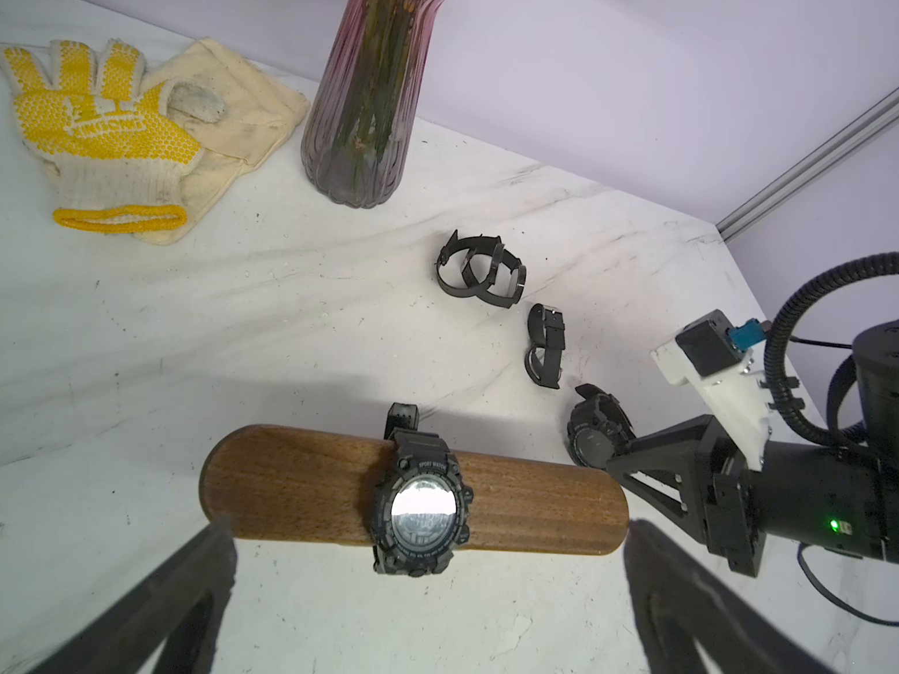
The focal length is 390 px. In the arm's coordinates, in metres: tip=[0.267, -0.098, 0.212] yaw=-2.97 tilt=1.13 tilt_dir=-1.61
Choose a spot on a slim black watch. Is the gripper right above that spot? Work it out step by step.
Slim black watch: pixel (547, 345)
Spot straight below the gripper: (307, 587)
Error right in the picture ≈ 0.191 m
Error up in the picture ≈ 0.192 m
Picture right, in the arm's axes = (cos(yaw), sin(yaw)) = (cos(-2.97), sin(-2.97)) = (-0.985, -0.171)
Picture up, in the arm's axes = (-sin(yaw), cos(yaw)) = (0.171, -0.985)
Move = error right × picture right + error up × picture up = 0.191 × (-0.985, -0.171) + 0.192 × (0.171, -0.985) = (-0.155, -0.222) m
New position = tip + move = (0.267, -0.098) + (-0.155, -0.222) = (0.112, -0.320) m
Distance to move = √((-0.155)² + (-0.222)²) = 0.271 m
Lined up (within 0.02 m)? 0.271 ≥ 0.02, so no
